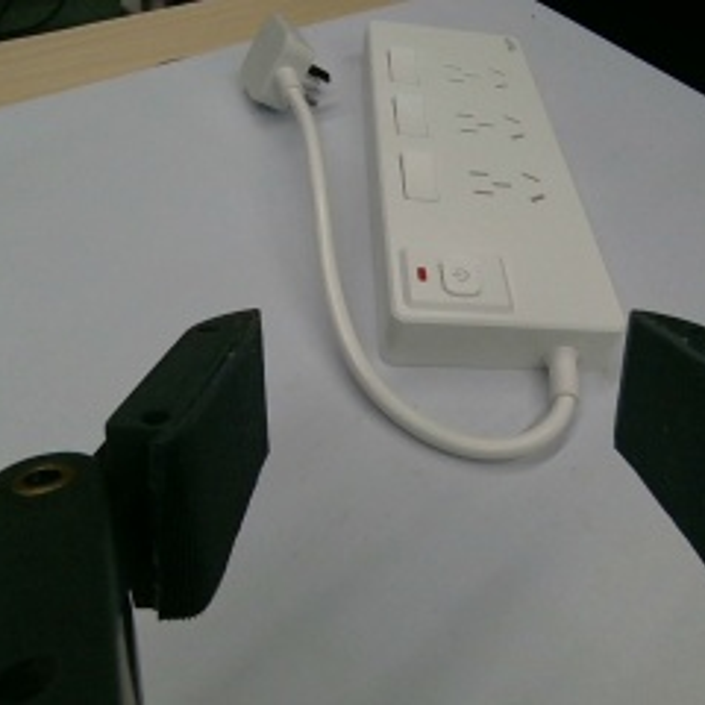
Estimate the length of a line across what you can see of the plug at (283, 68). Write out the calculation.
True size ≈ 3.6 cm
Edges: (254, 98), (308, 44)
Apparent size = √((308 − 254)² + (98 − 44)²) = 76 px
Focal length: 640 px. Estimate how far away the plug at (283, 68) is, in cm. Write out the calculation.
Distance from the camera = focal length × true size / apparent size = 640 × 3.6 / 76 = 30.3 cm
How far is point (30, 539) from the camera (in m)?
0.062
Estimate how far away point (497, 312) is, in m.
0.219
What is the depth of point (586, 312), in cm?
22.7
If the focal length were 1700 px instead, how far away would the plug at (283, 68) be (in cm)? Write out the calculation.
Distance from the camera = focal length × true size / apparent size = 1700 × 3.6 / 76 = 80.5 cm
